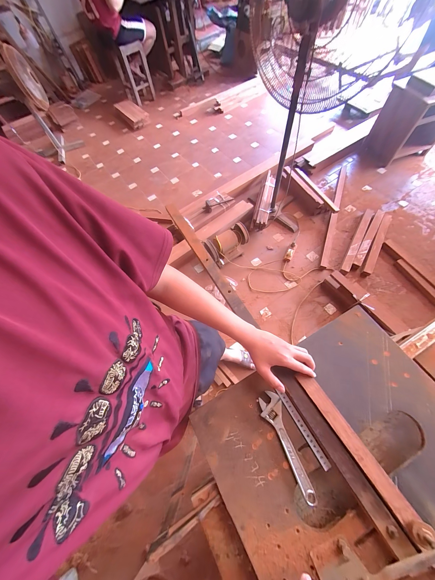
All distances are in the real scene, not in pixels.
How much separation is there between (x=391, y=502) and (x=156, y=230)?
603 millimetres

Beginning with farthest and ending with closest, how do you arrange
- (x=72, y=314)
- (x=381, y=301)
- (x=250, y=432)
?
(x=381, y=301)
(x=250, y=432)
(x=72, y=314)

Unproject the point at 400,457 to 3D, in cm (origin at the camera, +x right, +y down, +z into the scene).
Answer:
(39.7, 36.3, 43.8)

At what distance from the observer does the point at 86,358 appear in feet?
0.601

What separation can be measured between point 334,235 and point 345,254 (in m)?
0.230

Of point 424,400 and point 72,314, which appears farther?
point 424,400

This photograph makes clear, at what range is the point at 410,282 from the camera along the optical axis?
58.12 inches

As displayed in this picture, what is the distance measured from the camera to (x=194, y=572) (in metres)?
0.872

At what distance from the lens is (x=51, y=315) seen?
0.524 feet

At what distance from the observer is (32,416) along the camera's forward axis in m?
0.143

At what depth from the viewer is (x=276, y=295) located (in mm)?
1465

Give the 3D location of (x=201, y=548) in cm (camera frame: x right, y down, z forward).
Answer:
(-7.6, 121.6, 94.9)

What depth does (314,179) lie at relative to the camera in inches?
79.59

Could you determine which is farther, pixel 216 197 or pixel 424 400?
pixel 216 197

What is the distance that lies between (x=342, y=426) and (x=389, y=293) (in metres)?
1.455

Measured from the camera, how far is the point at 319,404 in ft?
1.369

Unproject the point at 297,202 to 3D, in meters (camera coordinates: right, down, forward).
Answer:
(0.711, -0.776, 1.781)

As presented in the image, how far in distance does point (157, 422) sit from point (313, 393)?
31.6 centimetres

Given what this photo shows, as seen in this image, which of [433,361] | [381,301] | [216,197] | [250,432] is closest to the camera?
[250,432]

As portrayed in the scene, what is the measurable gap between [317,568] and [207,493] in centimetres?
20.9

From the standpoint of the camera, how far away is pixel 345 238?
1.663 m

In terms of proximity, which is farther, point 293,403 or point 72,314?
point 293,403

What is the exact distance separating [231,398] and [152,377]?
9.35 inches
